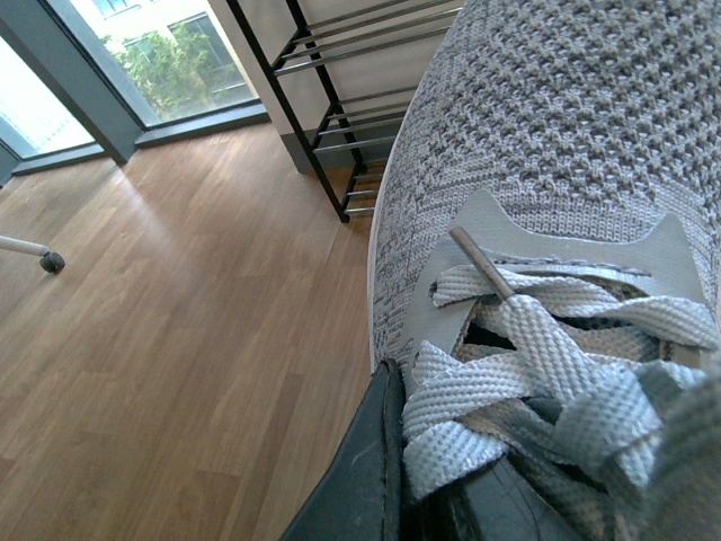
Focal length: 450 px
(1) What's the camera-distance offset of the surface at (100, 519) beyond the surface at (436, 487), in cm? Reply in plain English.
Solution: The depth gap between the surface at (436, 487) and the farther surface at (100, 519) is 77.2 centimeters.
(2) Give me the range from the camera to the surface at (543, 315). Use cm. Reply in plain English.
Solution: Along the camera's viewing axis, the surface at (543, 315) is 7.3 centimeters out.
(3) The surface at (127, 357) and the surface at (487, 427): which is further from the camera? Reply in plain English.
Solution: When the surface at (127, 357) and the surface at (487, 427) are compared by camera distance, the farther is the surface at (127, 357).
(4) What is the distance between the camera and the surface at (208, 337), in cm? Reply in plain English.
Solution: Measured from the camera, the surface at (208, 337) is 102.8 centimeters away.
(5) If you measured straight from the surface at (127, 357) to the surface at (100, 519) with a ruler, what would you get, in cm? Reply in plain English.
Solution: Between the surface at (127, 357) and the surface at (100, 519), the distance is 36.2 centimeters.
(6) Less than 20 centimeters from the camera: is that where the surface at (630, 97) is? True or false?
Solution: True
